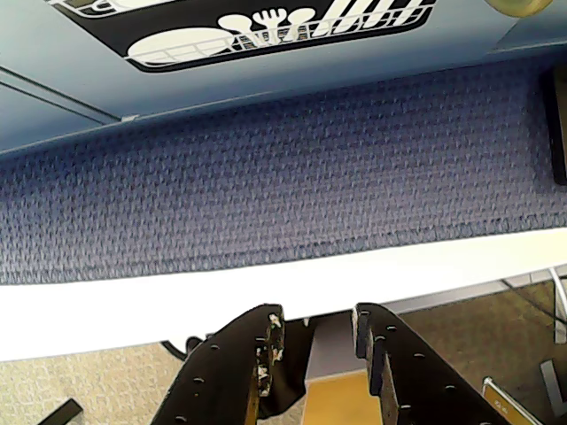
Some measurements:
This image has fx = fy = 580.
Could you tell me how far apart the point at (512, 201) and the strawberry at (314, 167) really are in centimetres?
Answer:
no strawberry visible
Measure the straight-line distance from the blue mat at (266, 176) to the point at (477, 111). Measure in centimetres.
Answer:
12.5
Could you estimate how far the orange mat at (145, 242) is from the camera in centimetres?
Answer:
orange mat not visible
